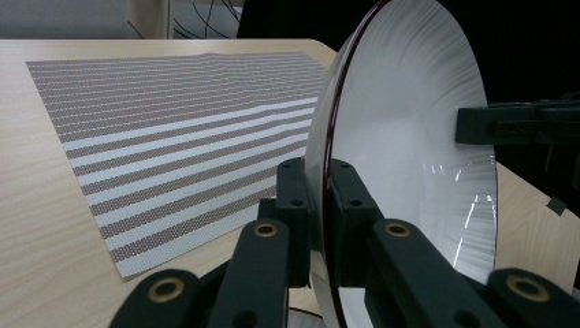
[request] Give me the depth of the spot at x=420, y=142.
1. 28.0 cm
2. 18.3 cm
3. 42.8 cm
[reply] 2.
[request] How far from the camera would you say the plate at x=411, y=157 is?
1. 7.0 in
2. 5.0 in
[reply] 1.
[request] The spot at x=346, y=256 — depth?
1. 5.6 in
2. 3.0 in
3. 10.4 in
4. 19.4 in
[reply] 2.
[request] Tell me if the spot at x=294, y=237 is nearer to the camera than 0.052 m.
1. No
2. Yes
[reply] 1.
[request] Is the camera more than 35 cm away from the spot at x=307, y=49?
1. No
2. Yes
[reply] 2.
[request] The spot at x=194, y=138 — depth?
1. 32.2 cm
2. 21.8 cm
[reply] 1.
